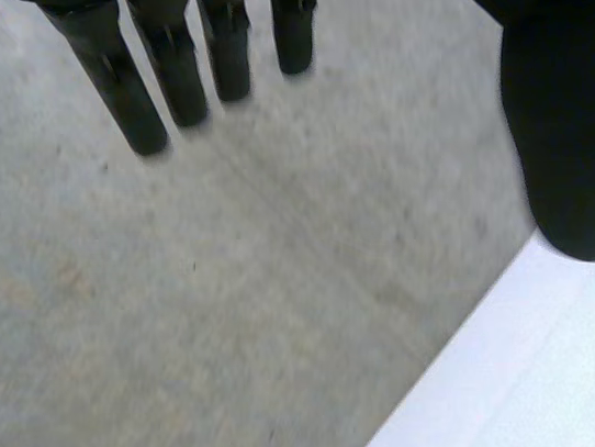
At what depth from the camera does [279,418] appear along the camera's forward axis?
535 mm

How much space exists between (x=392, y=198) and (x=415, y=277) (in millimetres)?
119

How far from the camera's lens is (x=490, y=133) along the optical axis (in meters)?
0.695

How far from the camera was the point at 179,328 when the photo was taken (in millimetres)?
531

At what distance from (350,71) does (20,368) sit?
58.8cm

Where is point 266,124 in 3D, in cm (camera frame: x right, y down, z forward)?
(-4.4, -14.0, 61.3)

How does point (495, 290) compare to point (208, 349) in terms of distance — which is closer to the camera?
point (208, 349)

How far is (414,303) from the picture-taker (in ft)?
1.987

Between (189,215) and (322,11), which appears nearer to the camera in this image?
(189,215)

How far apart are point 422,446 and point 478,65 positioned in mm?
594

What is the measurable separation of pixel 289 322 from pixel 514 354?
266 mm

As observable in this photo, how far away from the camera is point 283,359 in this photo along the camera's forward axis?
1.808ft

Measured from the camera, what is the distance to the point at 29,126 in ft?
1.779

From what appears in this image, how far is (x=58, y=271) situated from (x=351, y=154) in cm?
41.6

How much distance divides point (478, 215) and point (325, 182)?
0.246 metres

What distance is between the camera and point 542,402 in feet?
1.210

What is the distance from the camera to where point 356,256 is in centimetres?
60.1

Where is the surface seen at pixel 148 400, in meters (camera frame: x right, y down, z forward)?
(-0.176, 0.209, 0.507)

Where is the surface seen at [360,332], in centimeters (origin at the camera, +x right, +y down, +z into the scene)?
(8.5, 14.7, 58.0)

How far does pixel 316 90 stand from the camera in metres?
0.642

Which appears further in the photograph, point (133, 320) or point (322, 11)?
point (322, 11)
